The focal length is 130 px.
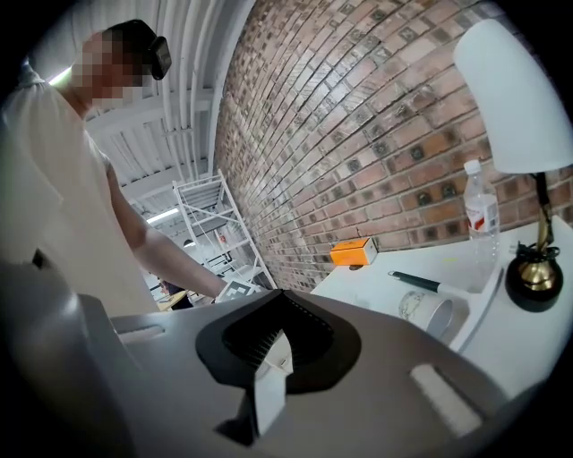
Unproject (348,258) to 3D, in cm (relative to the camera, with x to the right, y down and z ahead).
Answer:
(24.5, 12.7, 50.0)

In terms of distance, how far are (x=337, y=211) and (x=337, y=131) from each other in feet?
1.071

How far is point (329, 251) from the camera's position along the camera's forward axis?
0.718 metres

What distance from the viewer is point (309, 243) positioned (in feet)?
2.722

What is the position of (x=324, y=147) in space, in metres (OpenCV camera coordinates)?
(0.153, -0.323, 0.494)

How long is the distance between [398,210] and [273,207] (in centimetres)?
78.3

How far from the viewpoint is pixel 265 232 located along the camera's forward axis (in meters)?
1.288

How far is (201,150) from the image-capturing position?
2147mm

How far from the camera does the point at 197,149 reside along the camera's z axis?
2.025m

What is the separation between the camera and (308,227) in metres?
0.777

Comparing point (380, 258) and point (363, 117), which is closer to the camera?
point (363, 117)

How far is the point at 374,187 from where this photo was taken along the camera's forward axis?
412 mm

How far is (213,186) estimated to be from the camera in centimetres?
162.1

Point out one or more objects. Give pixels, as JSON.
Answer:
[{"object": "water bottle", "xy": [482, 215]}]

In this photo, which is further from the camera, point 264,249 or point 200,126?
point 200,126

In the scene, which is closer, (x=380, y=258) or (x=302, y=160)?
(x=380, y=258)

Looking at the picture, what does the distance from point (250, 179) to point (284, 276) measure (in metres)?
1.021

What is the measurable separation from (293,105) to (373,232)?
66.3 centimetres
